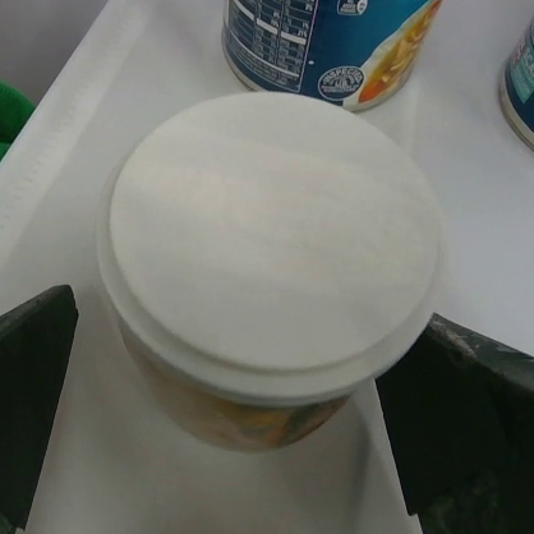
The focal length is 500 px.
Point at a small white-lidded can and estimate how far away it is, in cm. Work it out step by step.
Pixel: (270, 231)
Opposite edges: (156, 129), (367, 378)
Size in pixels = √((367 - 156)² + (378 - 129)²) = 326 px
Physical size ≈ 6.1 cm
Distance = focal length × physical size / size in pixels = 500 × 6.1 / 326 = 9.4 cm
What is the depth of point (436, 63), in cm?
21.8
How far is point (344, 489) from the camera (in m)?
0.132
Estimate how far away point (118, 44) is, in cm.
21.2
